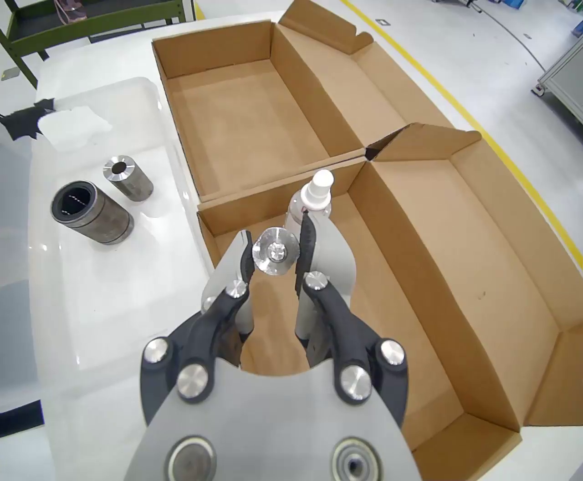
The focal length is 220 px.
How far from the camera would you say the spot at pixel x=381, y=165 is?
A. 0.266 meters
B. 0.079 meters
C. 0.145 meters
A.
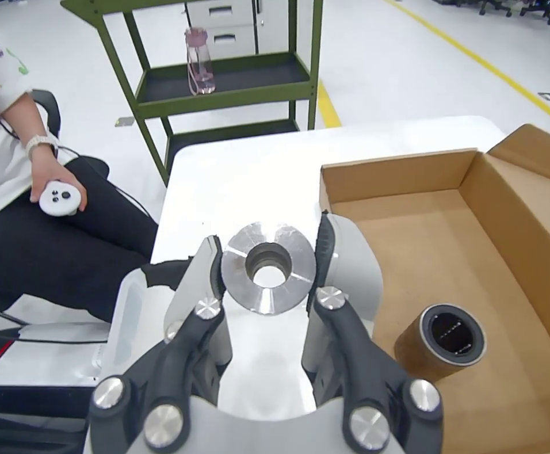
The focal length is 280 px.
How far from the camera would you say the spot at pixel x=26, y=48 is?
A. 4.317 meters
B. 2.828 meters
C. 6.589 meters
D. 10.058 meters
B.
